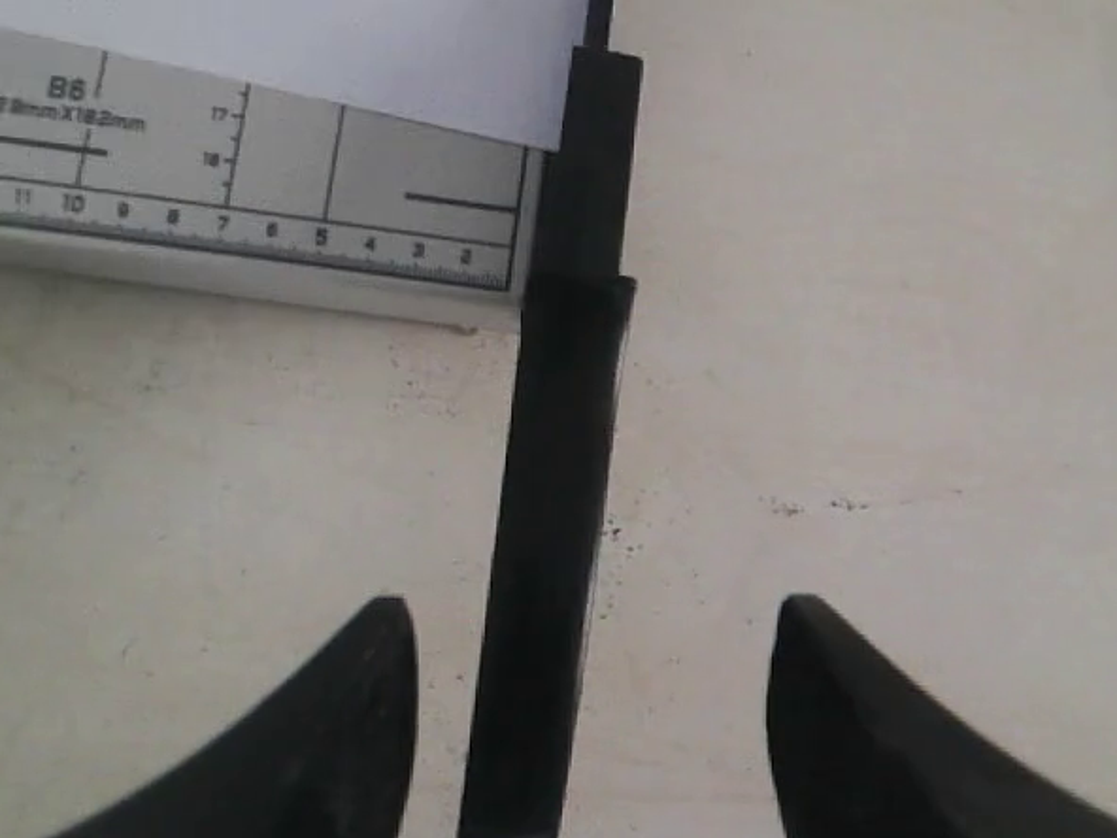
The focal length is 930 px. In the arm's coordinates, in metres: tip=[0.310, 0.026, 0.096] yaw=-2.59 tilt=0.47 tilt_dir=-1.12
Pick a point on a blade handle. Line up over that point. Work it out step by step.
Blade handle: pixel (550, 569)
Where the gripper would land: (596, 660)
Error right in the image ~ -0.007 m
Error up in the image ~ 0.013 m
Image right, in the arm's axes = (cos(yaw), sin(yaw)) = (cos(-2.59), sin(-2.59)) = (-0.852, -0.524)
Image up, in the arm's axes = (-sin(yaw), cos(yaw)) = (0.524, -0.852)
Move = error right * image right + error up * image up = -0.007 * (-0.852, -0.524) + 0.013 * (0.524, -0.852) = (0.013, -0.007) m
Target = tip + move = (0.310, 0.026) + (0.013, -0.007) = (0.323, 0.019) m
Distance to move = sqrt(0.013**2 + (-0.007)**2) = 0.015 m
Lined up to begin with (within 0.02 m)? 0.015 < 0.02, so yes
